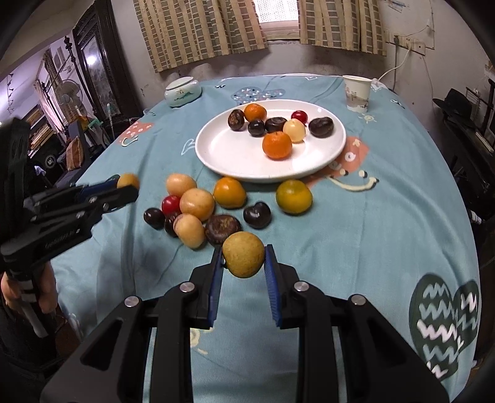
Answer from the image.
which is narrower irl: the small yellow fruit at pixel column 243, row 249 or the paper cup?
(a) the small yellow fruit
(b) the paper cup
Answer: (a)
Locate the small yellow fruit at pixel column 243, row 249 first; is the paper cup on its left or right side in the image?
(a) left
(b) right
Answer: (b)
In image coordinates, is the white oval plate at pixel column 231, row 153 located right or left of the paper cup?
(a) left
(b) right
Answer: (a)
